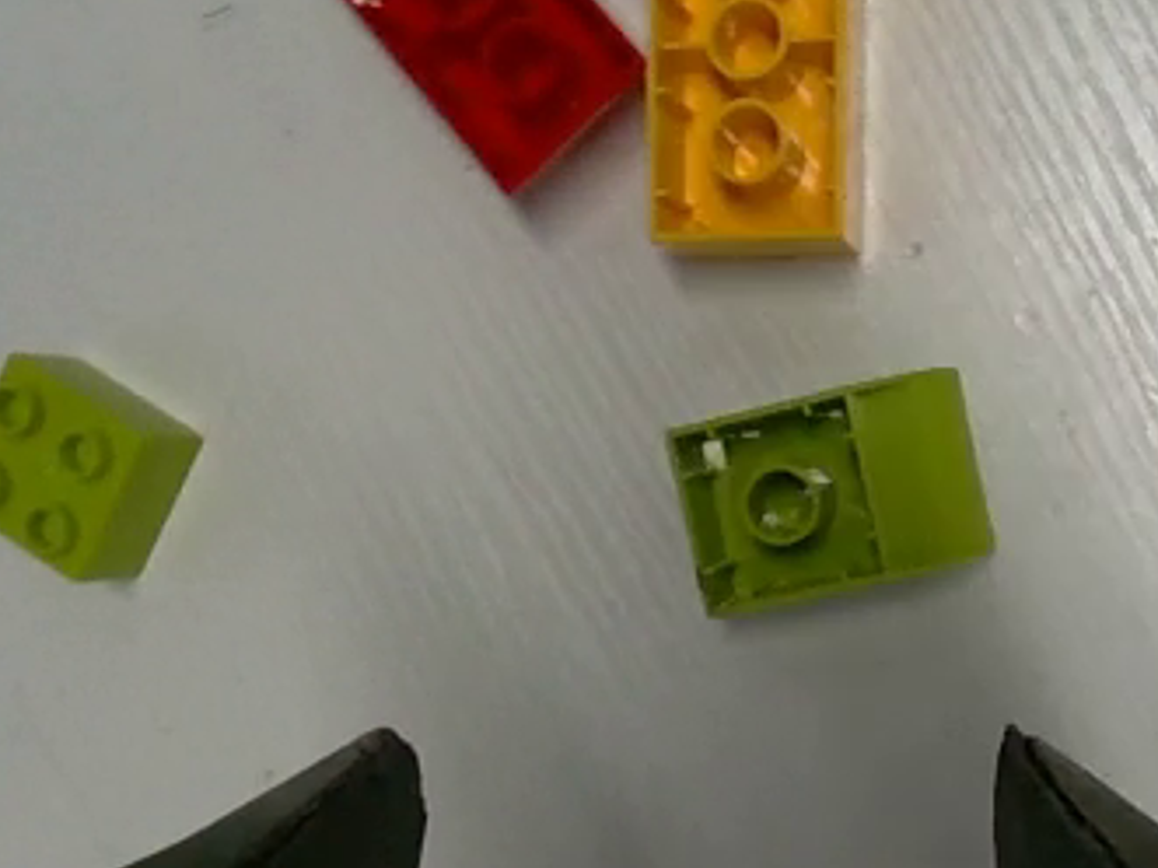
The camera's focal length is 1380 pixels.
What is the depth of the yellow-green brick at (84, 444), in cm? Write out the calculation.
Physical size: about 3.4 cm
Opposite edges: (32, 549), (115, 383)
Size in the image = sqrt((115 - 32)^2 + (549 - 383)^2) = 186 px
Depth = focal length * physical size / size in the image = 1380 * 3.4 / 186 = 25.2 cm
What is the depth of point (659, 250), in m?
0.243
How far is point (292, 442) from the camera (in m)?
0.261
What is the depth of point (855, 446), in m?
0.218
